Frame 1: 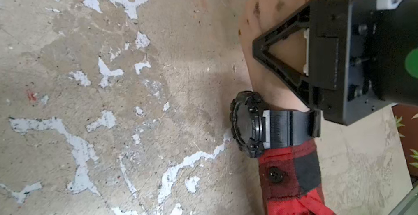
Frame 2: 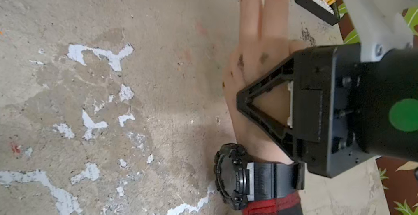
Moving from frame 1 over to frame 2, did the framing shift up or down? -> Up
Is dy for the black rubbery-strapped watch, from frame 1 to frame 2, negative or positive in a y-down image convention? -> Positive
